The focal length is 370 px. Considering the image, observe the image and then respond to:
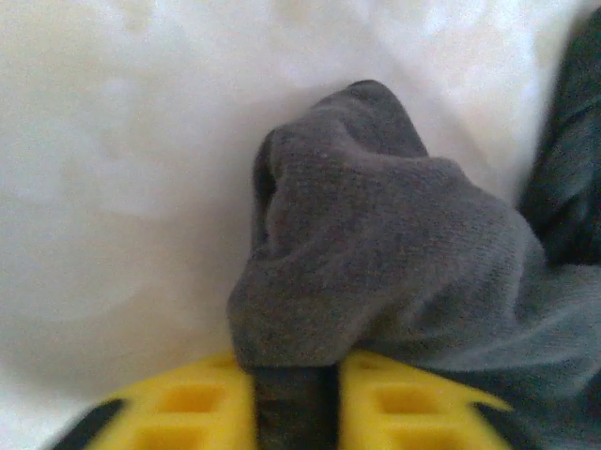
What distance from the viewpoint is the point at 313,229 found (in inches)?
2.72

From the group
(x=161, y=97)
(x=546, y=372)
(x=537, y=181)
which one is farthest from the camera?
(x=537, y=181)

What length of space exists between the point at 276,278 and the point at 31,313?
4.9 cm

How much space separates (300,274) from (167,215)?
31 mm

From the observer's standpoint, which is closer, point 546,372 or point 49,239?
point 49,239

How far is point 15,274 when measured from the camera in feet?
0.223

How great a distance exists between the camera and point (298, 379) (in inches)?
2.87

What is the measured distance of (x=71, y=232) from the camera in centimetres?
7.0

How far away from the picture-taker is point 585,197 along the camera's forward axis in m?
0.112

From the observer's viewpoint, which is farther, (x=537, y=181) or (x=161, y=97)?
(x=537, y=181)

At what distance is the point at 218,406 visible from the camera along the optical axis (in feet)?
0.210

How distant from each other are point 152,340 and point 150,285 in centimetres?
1.4

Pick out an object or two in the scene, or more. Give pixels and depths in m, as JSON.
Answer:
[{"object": "t-shirt", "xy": [375, 245], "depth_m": 0.069}]

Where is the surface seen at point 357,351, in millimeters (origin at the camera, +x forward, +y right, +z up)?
(85, 14, -28)

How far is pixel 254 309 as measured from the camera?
7.0 centimetres

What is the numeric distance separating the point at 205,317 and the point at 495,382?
78 millimetres

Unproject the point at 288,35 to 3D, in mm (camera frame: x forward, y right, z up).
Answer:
(74, -1, 39)

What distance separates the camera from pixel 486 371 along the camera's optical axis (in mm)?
94
